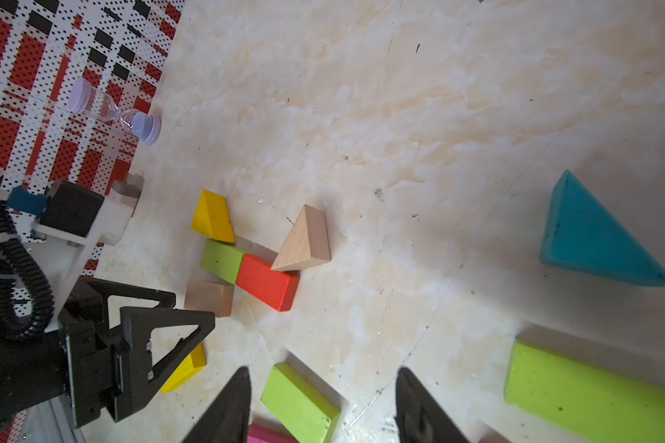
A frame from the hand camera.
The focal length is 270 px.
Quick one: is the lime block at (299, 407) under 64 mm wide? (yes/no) yes
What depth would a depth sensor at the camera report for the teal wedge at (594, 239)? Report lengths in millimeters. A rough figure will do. 118 mm
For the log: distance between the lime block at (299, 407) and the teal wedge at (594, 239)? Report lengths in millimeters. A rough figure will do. 197 mm
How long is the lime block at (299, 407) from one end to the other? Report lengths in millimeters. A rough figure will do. 61 mm
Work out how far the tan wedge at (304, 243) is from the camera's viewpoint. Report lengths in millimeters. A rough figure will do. 200 mm
